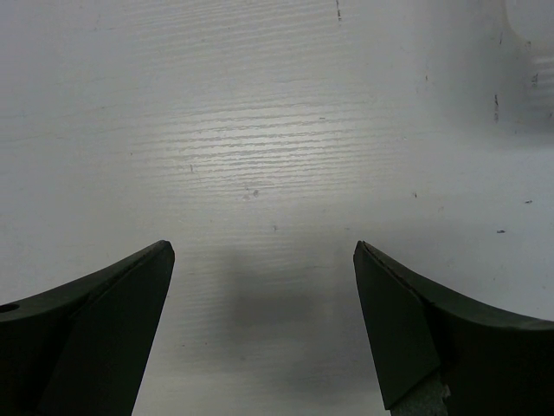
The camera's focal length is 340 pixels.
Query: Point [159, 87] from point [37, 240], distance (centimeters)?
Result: 12.1
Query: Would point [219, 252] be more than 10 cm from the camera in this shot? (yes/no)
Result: Yes
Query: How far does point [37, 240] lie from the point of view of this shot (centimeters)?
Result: 20.8
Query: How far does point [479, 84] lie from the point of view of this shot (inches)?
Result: 7.3
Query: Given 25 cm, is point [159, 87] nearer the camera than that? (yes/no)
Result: Yes
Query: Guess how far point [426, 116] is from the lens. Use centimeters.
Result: 18.7
